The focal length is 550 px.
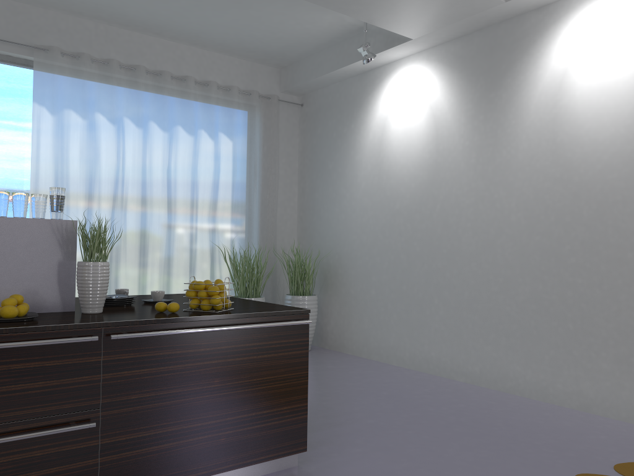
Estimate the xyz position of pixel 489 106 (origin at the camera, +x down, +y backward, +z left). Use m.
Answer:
(-1.16, -4.88, -1.53)

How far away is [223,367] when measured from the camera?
266cm

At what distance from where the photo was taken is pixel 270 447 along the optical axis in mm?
2819

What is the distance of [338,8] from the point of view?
4.59 meters

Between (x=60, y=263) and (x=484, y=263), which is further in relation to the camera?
(x=484, y=263)

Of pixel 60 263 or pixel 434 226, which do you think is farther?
pixel 434 226

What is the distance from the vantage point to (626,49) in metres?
3.96

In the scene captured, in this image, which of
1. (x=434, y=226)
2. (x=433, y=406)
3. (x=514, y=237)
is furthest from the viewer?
(x=434, y=226)

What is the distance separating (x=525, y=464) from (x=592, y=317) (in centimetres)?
152

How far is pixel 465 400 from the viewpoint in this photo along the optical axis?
4.39 meters

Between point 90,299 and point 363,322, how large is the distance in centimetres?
391

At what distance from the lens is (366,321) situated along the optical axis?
19.9 feet

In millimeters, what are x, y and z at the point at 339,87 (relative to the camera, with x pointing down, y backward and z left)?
(-1796, -6569, -270)

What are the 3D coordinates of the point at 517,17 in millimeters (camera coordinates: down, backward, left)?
(-1881, -4679, -1707)

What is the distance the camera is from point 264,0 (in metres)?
5.12

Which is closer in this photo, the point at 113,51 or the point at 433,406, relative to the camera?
the point at 433,406

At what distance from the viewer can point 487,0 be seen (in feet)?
14.4

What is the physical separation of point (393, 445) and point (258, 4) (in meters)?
4.08

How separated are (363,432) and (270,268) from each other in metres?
3.49

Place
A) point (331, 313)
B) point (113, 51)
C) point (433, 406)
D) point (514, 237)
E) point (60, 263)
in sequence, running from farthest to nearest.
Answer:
point (331, 313), point (113, 51), point (514, 237), point (433, 406), point (60, 263)

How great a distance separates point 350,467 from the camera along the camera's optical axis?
9.78 ft

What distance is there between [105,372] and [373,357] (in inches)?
158

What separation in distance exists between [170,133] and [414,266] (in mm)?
3023
